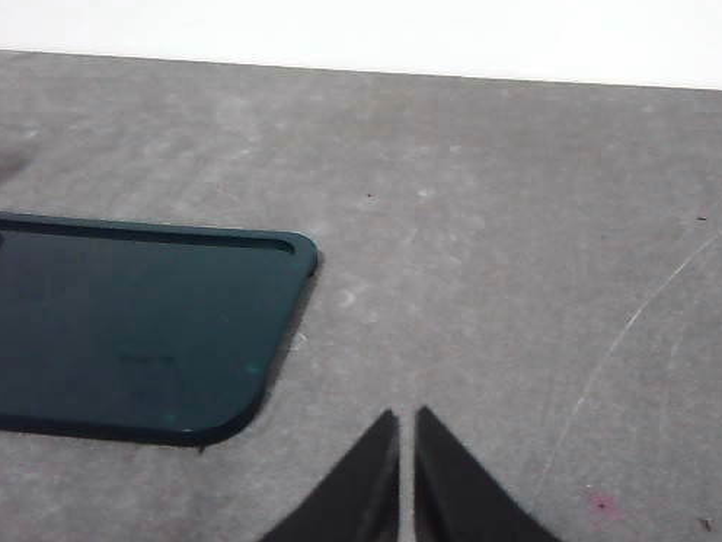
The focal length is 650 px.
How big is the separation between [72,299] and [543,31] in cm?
50.1

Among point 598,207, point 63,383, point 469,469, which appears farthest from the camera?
point 598,207

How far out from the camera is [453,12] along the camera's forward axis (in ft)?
2.111

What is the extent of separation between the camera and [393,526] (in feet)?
0.357

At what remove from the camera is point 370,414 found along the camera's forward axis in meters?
0.282

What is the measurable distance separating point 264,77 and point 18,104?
22.0cm

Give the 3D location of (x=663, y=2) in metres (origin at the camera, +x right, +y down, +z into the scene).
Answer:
(0.283, -0.253, 0.604)

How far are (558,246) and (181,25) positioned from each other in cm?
49.8

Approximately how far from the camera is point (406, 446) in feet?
0.872

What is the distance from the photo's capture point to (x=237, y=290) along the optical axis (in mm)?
354

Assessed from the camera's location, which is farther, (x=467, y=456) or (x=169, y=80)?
(x=169, y=80)

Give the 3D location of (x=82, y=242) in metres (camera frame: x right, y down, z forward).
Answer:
(-0.164, -0.017, 0.401)

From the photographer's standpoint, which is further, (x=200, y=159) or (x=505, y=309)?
(x=200, y=159)

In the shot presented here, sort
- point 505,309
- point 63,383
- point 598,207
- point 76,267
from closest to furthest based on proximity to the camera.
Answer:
point 63,383, point 505,309, point 76,267, point 598,207

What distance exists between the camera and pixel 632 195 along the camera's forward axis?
449 mm

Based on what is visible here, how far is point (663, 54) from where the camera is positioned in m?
0.626

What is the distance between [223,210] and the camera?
43.9 cm

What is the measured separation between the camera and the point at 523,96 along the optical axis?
62.0cm

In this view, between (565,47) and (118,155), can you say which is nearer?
(118,155)

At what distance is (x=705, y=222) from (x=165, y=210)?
1.157 ft

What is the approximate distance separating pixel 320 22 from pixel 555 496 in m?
0.557

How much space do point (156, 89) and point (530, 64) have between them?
14.41 inches

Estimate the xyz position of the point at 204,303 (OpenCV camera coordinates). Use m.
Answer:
(-0.081, 0.017, 0.346)
